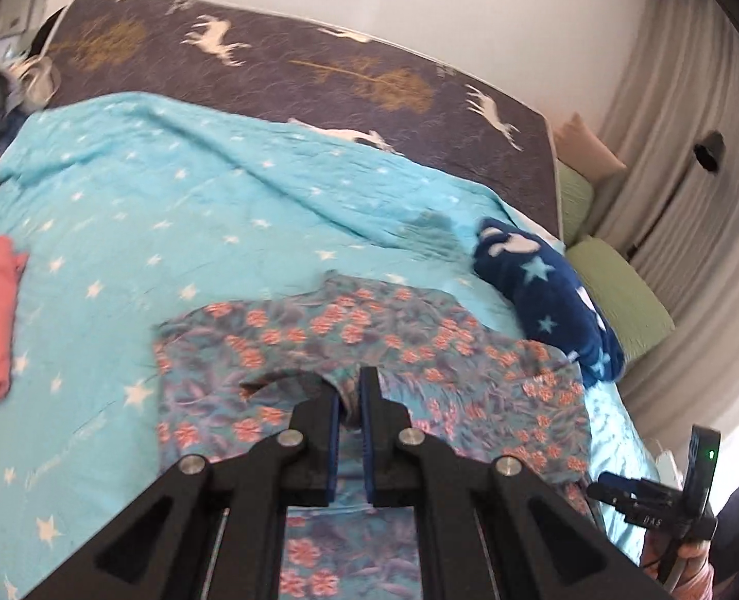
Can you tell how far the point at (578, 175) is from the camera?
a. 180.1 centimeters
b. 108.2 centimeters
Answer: b.
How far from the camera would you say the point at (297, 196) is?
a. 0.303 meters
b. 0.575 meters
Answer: b.
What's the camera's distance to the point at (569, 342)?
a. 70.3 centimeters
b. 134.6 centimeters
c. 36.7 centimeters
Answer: c.
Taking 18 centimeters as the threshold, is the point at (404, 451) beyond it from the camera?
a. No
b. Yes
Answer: a.
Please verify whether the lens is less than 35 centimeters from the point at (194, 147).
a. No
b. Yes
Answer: a.
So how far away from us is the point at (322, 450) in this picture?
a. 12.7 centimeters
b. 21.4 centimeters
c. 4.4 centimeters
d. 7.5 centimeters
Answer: d.
